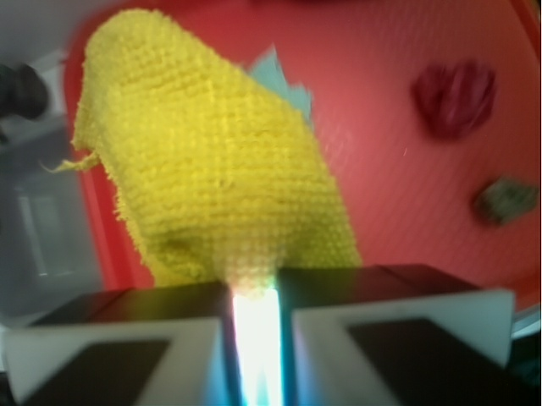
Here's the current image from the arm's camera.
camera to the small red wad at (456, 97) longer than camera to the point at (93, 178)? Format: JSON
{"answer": false}
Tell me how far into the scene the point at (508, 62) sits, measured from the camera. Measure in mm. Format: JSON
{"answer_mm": 185}
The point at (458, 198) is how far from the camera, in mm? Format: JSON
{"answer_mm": 192}
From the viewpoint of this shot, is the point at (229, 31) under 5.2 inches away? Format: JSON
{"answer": false}
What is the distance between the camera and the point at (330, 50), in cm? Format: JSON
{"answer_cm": 19.9}
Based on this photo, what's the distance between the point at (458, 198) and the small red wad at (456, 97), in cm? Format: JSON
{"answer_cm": 7.4}
